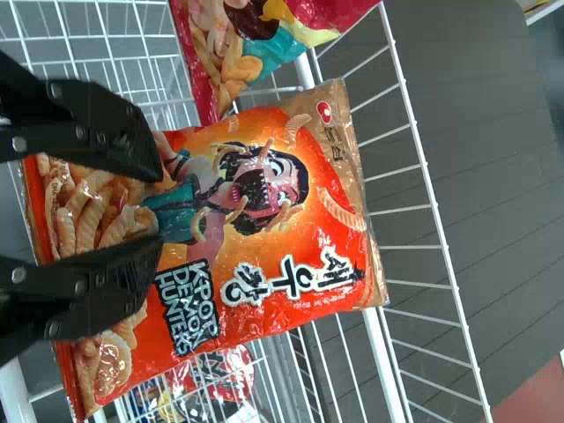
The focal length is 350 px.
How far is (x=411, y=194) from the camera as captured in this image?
22.92 inches

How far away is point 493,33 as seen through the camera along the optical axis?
0.746 metres

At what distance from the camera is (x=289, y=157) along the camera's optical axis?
20.4 centimetres

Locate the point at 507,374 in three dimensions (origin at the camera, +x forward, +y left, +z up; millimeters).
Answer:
(626, -413, -304)

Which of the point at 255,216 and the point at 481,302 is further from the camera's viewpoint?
the point at 481,302

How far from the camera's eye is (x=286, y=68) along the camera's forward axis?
0.501 meters

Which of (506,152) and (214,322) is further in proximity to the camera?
(506,152)

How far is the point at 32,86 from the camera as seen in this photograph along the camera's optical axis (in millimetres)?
115

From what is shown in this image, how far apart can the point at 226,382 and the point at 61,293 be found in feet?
1.747

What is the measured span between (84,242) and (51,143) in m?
0.077

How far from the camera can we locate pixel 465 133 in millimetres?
665

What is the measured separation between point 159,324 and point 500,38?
2.963 feet

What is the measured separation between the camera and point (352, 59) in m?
0.561

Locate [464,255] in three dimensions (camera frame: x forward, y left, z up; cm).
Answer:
(62.0, -33.0, -8.5)

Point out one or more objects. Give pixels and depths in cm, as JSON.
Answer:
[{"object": "snack bag", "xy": [256, 292], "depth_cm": 20.4}]

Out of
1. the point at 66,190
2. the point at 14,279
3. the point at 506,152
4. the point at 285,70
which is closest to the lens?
the point at 14,279

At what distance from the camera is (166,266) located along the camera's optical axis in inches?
7.56

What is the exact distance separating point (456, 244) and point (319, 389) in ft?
1.149
